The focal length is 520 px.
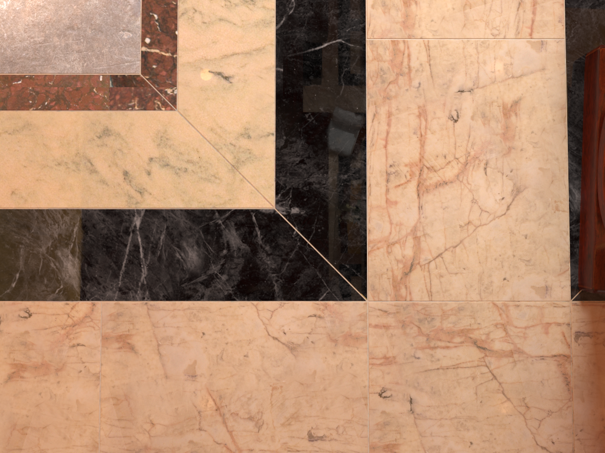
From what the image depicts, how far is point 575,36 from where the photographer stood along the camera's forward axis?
132 centimetres

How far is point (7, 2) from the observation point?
1.32m

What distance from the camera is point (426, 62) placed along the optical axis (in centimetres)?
131

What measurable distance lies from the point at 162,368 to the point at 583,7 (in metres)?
1.38

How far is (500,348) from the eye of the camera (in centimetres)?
129

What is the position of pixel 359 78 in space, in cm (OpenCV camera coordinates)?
(14, -32, 131)

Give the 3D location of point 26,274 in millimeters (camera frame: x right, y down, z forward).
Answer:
(-683, 171, 1294)

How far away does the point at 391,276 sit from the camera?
1.29 m

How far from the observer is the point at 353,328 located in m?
1.29

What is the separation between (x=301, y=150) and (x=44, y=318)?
0.76 meters

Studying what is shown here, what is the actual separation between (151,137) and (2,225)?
43 centimetres

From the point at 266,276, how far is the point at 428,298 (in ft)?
1.32

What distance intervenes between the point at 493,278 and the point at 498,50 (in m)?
0.57

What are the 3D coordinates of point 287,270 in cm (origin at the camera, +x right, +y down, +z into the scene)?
(-4, 16, 129)

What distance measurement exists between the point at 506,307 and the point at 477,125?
0.46 meters

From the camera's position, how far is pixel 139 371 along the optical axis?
128 cm

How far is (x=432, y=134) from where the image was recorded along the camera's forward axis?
1307 mm

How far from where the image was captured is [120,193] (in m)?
1.30
